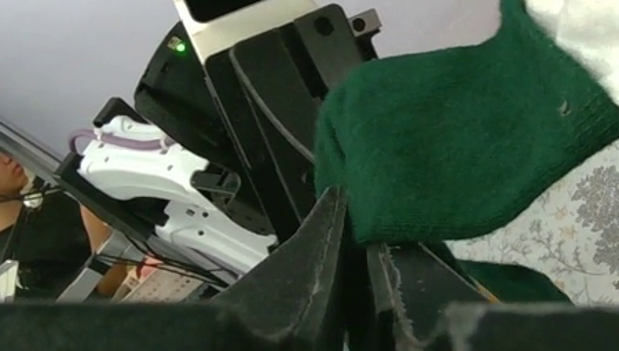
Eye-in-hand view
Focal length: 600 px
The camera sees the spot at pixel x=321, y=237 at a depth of 10.4 cm.
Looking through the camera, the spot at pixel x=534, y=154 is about 10.7 cm away.
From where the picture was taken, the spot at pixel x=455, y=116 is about 11.6 cm away.
